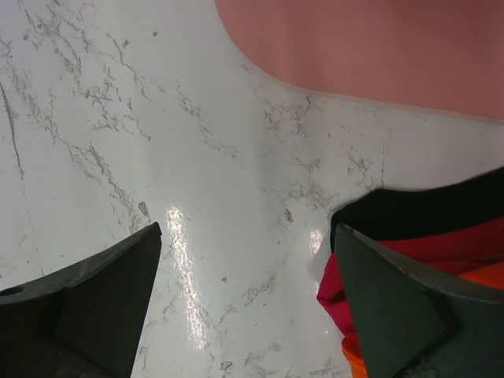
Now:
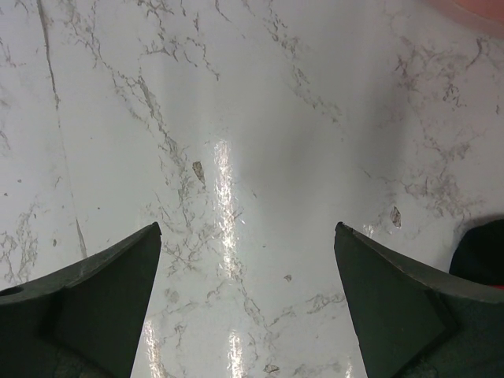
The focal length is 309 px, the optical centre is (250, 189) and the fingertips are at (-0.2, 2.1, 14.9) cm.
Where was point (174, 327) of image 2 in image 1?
[138, 350]
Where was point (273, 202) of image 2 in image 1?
[203, 222]
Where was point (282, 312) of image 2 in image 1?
[225, 310]
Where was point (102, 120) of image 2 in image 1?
[62, 183]
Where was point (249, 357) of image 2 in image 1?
[206, 359]
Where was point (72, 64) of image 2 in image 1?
[34, 143]
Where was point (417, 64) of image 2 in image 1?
[276, 114]
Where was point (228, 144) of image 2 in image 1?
[163, 185]
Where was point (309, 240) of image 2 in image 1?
[234, 246]
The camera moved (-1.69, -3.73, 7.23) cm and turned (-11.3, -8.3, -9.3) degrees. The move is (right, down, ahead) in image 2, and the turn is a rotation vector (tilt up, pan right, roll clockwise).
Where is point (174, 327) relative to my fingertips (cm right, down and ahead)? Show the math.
Match in image 1: (138, 350)
Lens distortion: small
Corrected for the turn = (138, 350) rotated by (11.3, 8.3, 9.3) degrees = (175, 260)
Disparity in y = 260 - 327 = -67 px
Pixels from centre = 260 - 189 = 71 px
Depth = (focal length × move down - pixels from centre × move ahead) / disparity = (309 × (-3.73) - 71 × 7.23) / (-67) = (-1152.57 - 513.33) / (-67) = -1665.9 / (-67) = 24.9 cm
Right of the camera = (x - centre x) × depth / focal length = (174 - 250) × 24.9 / 309 = -6.1 cm
Down from the camera = (y - centre y) × depth / focal length = (327 - 189) × 24.9 / 309 = 11.1 cm
From the fingertips = (right, down, depth) - fingertips = (-6.1, 11.1, 24.9) - (-0.2, 2.1, 14.9) = (-5.9, 9.0, 10.0) cm
Would the fingertips close on that exact spot? no
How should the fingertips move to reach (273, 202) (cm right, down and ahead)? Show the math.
Match in image 1: (203, 222)
Lens distortion: small
Corrected for the turn = (203, 222) rotated by (11.3, 8.3, 9.3) degrees = (248, 157)
Disparity in y = 157 - 202 = -45 px
Pixels from centre = 157 - 189 = -32 px
Depth = (focal length × move down - pixels from centre × move ahead) / disparity = (309 × (-3.73) - (-32) × 7.23) / (-45) = (-1152.57 - (-231.36)) / (-45) = -921.21 / (-45) = 20.5 cm
Right of the camera = (x - centre x) × depth / focal length = (273 - 250) × 20.5 / 309 = 1.5 cm
Down from the camera = (y - centre y) × depth / focal length = (202 - 189) × 20.5 / 309 = 0.9 cm
From the fingertips = (right, down, depth) - fingertips = (1.5, 0.9, 20.5) - (-0.2, 2.1, 14.9) = (1.7, -1.2, 5.6) cm
Would the fingertips close on that exact spot? no
